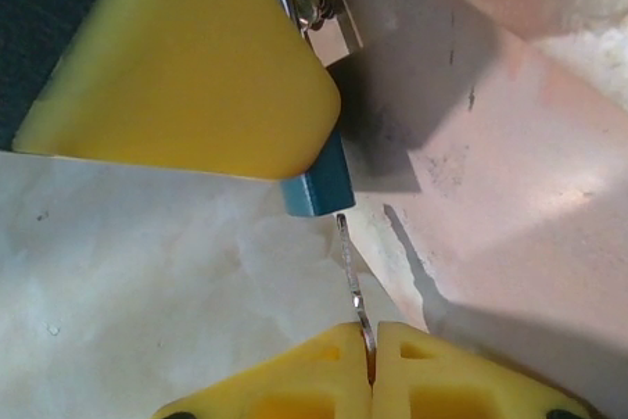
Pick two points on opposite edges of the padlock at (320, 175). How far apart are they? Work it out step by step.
Real size ≈ 1.2 cm
Endpoints: (280, 185), (347, 169)
Size in the image = sqrt((347 - 280)^2 + (185 - 169)^2) = 69 px
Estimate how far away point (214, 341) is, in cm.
18.7
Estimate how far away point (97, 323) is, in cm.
20.2
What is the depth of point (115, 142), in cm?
6.0
